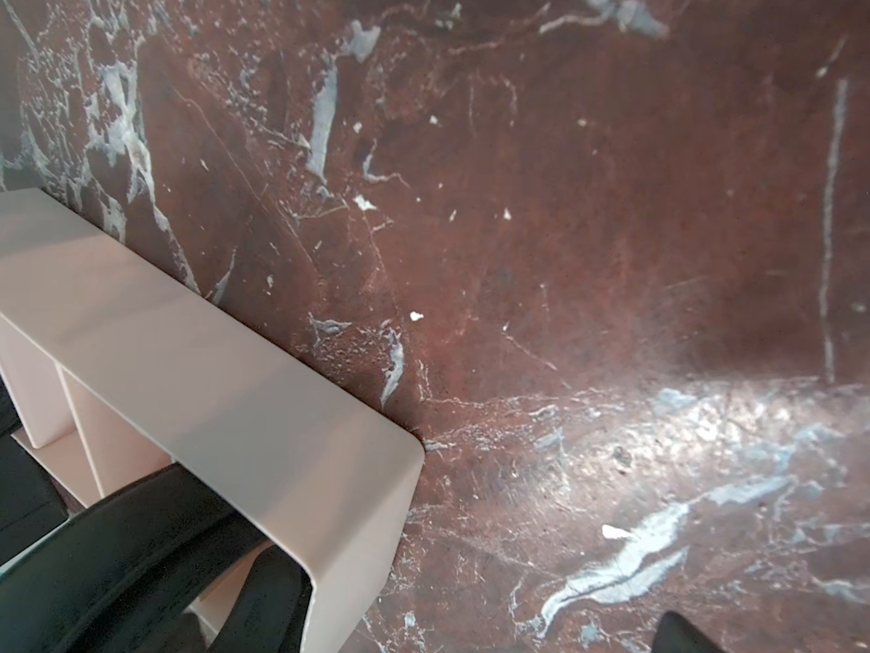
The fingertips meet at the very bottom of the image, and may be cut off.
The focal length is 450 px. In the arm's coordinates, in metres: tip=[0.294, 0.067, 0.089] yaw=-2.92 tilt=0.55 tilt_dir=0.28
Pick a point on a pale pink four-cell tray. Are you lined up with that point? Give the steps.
Pale pink four-cell tray: pixel (145, 381)
Going straight down, the gripper lands at: (550, 434)
Gap right in the image ≈ -0.146 m
Gap up in the image ≈ 0.005 m
Image right, in the arm's axes = (cos(yaw), sin(yaw)) = (cos(-2.92), sin(-2.92)) = (-0.976, -0.220)
Image up, in the arm's axes = (-sin(yaw), cos(yaw)) = (0.220, -0.976)
Move = gap right × image right + gap up × image up = -0.146 × (-0.976, -0.220) + 0.005 × (0.220, -0.976) = (0.144, 0.027) m
New position = tip + move = (0.294, 0.067) + (0.144, 0.027) = (0.438, 0.094) m
Distance to move = √(0.144² + 0.027²) = 0.147 m
Lined up (within 0.02 m)? 0.147 ≥ 0.02, so no
